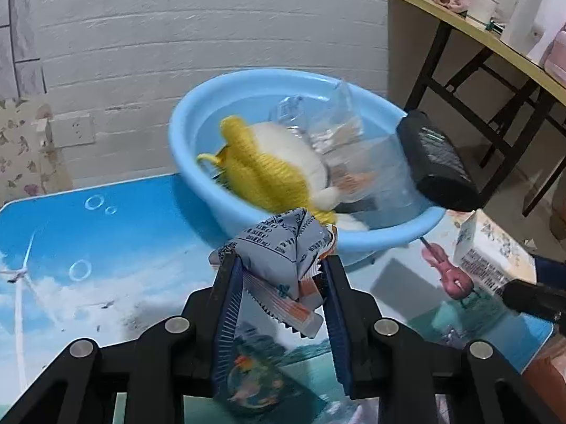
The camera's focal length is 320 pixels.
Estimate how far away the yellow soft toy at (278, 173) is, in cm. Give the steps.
Actual size: about 7.7 cm
Edges: (222, 136), (332, 208)
Apparent size = sqrt((332 - 222)^2 + (208 - 136)^2) = 131 px
Depth = focal length * actual size / apparent size = 320 * 7.7 / 131 = 18.8 cm
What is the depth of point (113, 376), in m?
0.06
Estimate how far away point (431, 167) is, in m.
0.21
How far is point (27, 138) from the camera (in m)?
0.64
